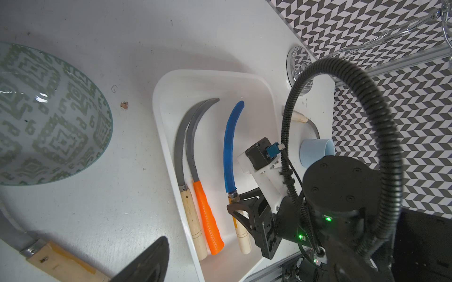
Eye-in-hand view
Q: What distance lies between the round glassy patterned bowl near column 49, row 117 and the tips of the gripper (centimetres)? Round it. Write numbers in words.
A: twenty-five centimetres
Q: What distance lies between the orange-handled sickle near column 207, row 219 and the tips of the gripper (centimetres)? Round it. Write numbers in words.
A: twenty-five centimetres
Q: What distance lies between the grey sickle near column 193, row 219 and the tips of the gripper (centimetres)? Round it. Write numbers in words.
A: twenty-two centimetres
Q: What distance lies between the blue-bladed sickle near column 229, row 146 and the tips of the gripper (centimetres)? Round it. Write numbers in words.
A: twenty centimetres
